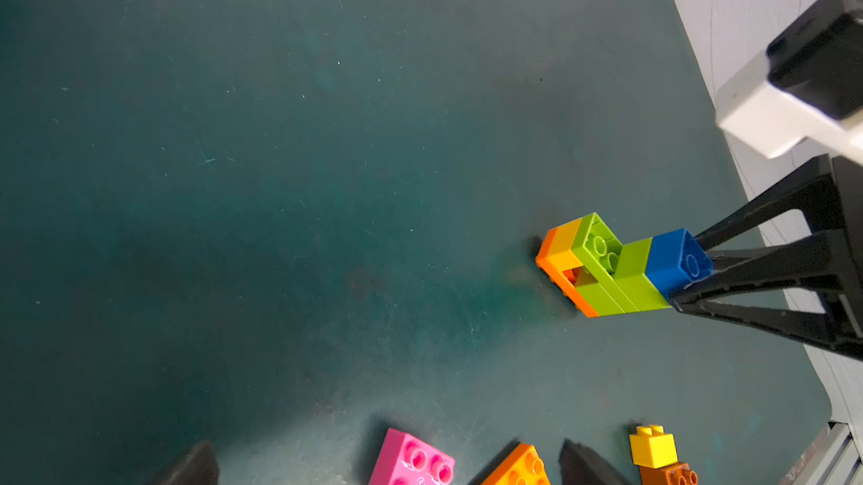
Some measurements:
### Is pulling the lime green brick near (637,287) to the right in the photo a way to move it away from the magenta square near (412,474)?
yes

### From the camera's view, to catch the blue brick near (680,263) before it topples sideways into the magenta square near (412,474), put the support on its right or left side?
left

